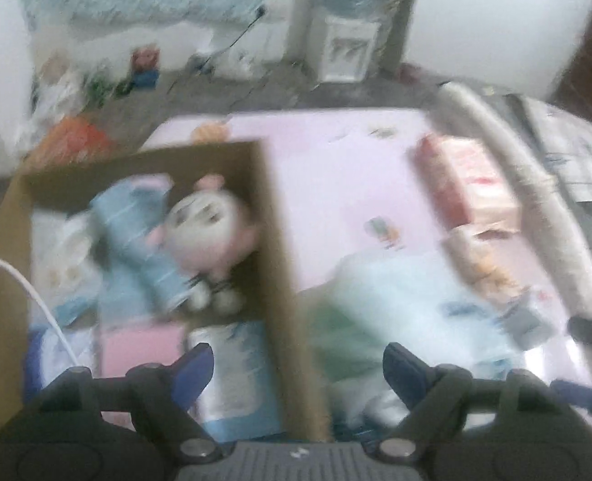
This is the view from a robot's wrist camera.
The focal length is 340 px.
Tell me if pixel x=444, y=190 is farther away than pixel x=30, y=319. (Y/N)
Y.
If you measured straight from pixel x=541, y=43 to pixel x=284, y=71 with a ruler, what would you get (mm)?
1968 millimetres.
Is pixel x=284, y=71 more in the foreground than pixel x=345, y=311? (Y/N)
N.
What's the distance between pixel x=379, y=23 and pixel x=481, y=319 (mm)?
1703 millimetres.
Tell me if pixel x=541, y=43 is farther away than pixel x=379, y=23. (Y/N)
Y.
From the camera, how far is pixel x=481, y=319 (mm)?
270 millimetres.
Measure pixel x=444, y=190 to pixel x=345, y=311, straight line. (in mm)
322 millimetres.
